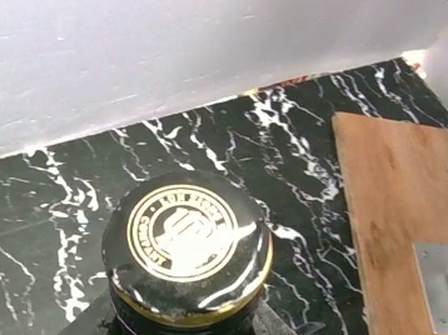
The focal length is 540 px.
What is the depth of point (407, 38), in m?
0.709
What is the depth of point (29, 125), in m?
0.499
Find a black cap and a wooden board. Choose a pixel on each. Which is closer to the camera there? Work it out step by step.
Black cap: at (185, 236), depth ≈ 10.2 cm
Wooden board: at (426, 174), depth ≈ 61.2 cm
Depths: 10.2 < 61.2
Closer to the camera: black cap
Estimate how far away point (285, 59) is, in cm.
62.7
